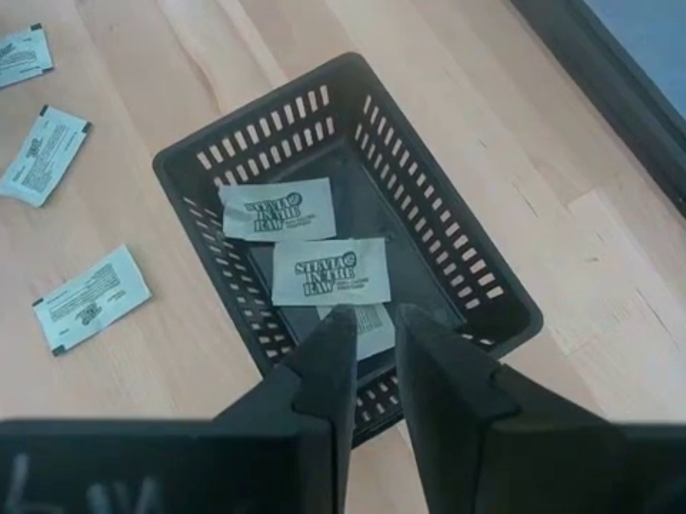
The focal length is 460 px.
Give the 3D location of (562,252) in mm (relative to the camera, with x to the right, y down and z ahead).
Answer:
(119, -3, 257)

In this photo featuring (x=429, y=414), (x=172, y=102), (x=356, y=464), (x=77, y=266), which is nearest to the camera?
(x=429, y=414)

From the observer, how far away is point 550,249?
0.257 metres

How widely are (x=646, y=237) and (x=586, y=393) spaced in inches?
3.61

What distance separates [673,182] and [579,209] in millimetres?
50

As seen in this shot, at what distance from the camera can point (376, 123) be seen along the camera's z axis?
9.22 inches

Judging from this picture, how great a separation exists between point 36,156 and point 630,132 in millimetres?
344

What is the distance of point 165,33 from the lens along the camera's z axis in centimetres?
28.9

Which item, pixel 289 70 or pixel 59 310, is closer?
pixel 59 310

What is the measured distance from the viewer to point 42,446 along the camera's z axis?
3.3cm

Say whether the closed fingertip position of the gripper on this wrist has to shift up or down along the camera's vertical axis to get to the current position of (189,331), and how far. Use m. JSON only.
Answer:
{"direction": "down", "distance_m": 0.022}

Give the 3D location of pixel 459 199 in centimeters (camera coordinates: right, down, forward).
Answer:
(5.1, -2.5, 20.7)

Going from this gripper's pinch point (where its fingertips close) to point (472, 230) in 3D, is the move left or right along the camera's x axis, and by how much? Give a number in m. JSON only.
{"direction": "right", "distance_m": 0.050}

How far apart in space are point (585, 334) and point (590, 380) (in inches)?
0.91

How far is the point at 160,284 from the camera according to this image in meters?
0.253

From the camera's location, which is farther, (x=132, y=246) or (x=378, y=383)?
(x=132, y=246)

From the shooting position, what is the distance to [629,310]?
0.821 feet

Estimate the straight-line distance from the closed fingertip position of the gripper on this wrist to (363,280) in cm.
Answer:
13.1

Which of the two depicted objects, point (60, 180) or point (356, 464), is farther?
point (60, 180)

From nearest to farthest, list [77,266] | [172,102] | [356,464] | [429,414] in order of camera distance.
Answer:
[429,414] < [356,464] < [77,266] < [172,102]

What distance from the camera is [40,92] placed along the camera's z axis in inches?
11.00

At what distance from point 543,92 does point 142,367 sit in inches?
10.89

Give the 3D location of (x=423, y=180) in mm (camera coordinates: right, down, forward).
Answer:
(38, -36, 222)

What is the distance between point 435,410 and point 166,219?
224 mm

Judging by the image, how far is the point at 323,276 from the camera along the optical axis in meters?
0.241

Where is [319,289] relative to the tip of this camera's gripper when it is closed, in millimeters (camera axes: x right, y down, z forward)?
(-18, -2, 130)

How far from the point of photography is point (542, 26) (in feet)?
0.927
